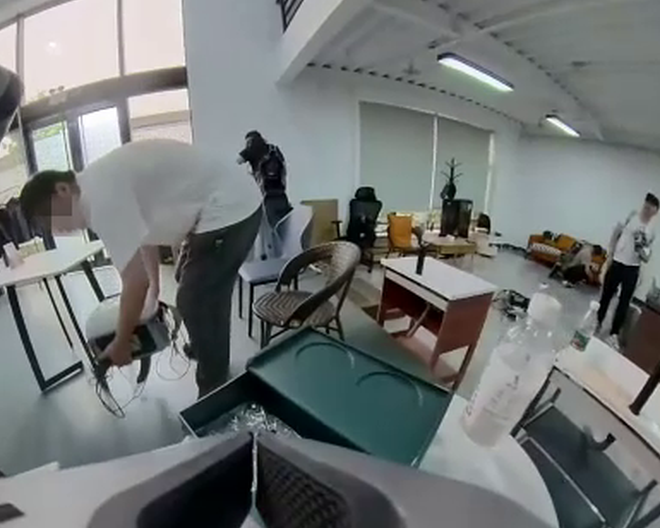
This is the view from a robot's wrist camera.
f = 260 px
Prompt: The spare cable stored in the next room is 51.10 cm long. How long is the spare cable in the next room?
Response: 51.10 cm

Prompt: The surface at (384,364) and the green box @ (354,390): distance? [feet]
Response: 0.2 ft

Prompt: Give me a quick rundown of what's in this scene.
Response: It's a bright room with white walls, large windows and strip lights on the ceiling, with assorted chairs and tables around. A person in a white T-shirt is bending over on the left, and other people are farther back on the right. In the foreground there's a dark green box and a clear plastic bottle on a white surface.

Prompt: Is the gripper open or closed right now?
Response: I can't tell for sure, since only dark and grey parts show at the bottom edge and the jaw tips aren't clear.

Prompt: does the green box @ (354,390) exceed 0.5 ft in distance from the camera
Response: yes

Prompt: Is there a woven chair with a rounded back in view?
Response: Yes, near the middle.

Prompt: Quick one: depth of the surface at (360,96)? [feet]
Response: 13.4 ft

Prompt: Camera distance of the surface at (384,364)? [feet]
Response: 1.2 ft

